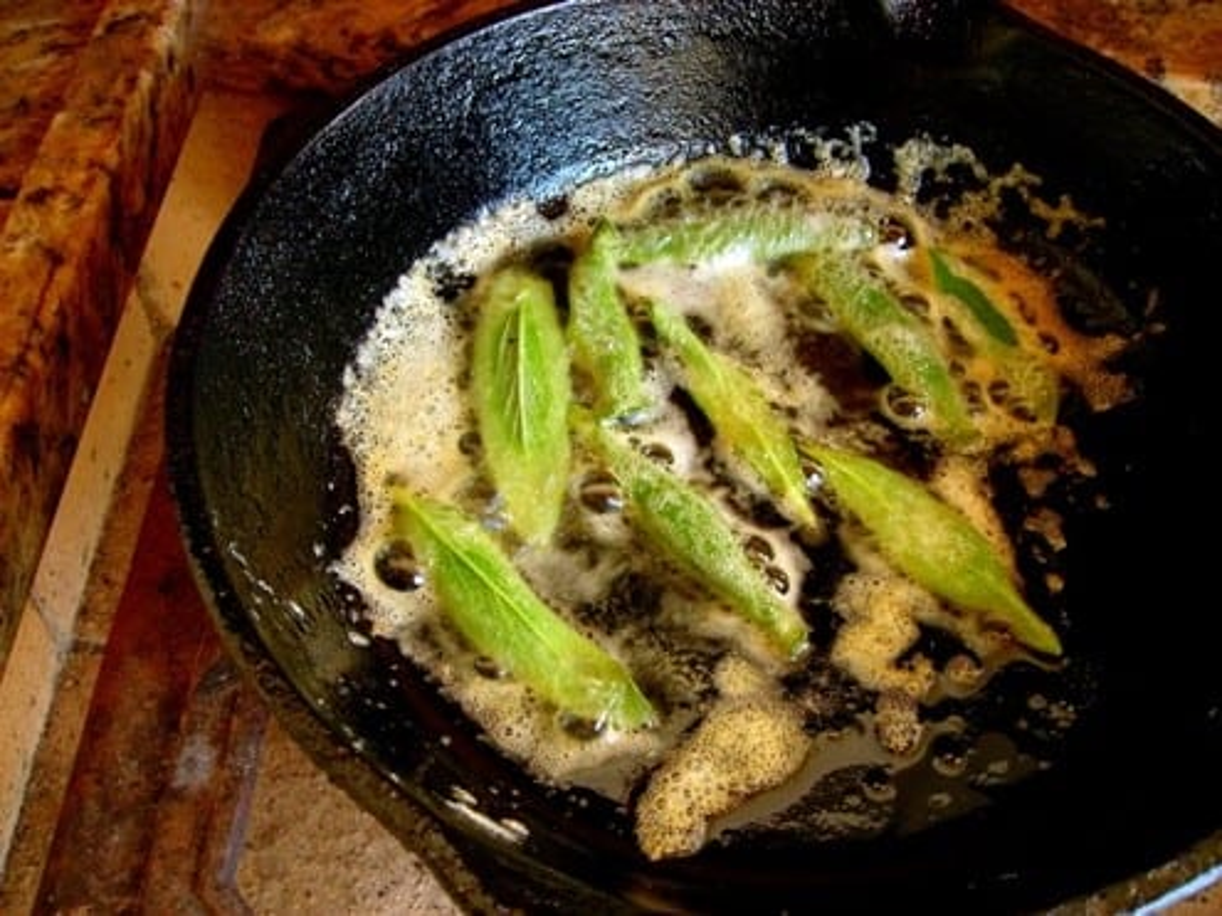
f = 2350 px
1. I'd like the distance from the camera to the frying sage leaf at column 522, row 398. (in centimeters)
45.1 centimeters
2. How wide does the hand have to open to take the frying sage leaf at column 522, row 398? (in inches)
0.7 inches
